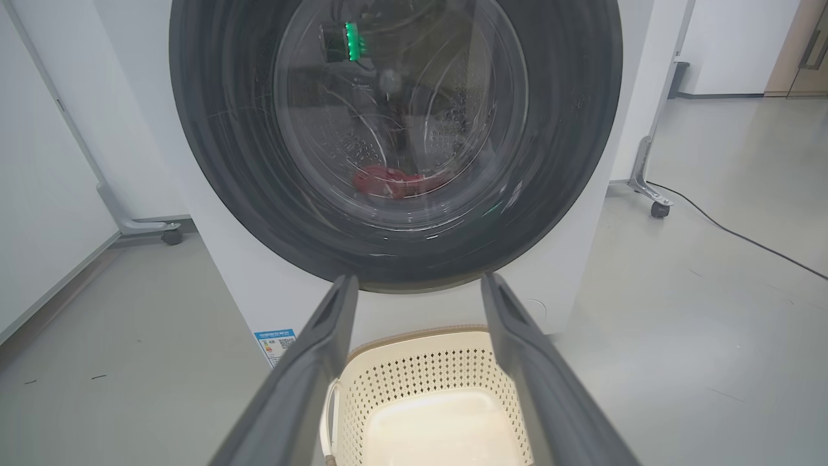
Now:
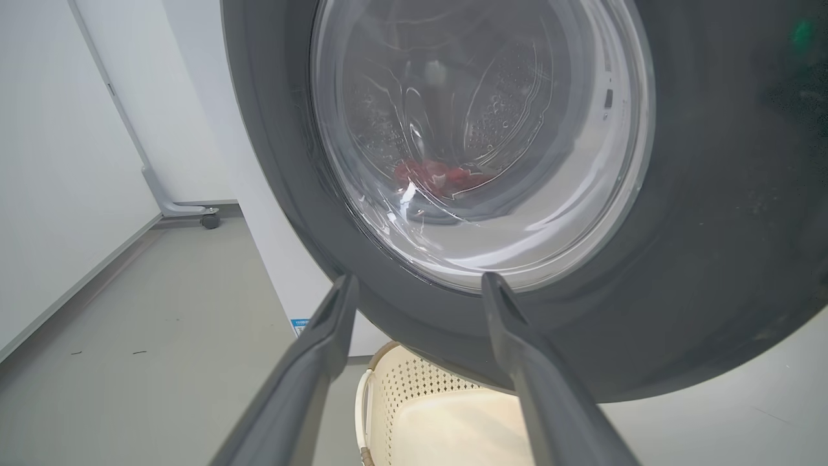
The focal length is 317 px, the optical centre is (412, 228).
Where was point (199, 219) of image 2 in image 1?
[160, 235]
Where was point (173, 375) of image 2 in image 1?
[135, 399]
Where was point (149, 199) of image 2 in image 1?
[106, 216]
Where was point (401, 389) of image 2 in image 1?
[370, 396]
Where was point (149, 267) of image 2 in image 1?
[107, 288]
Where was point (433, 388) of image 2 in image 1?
[403, 392]
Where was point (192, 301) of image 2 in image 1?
[154, 321]
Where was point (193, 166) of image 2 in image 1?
[152, 180]
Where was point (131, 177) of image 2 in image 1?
[85, 195]
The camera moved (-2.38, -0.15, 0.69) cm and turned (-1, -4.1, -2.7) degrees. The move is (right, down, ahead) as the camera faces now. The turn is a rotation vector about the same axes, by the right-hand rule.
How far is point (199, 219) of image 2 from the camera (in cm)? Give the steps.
In image 1: (160, 235)
Lens distortion: small
Corrected for the turn = (160, 235) rotated by (1, 4.1, 2.7) degrees = (195, 218)
Disparity in x = 195 - 199 = -4 px, too small to triangulate
Estimated depth ≈ 103.1 cm
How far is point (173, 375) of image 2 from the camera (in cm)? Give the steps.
In image 1: (135, 399)
Lens distortion: too large to triangulate
Estimated depth ≈ 58.0 cm
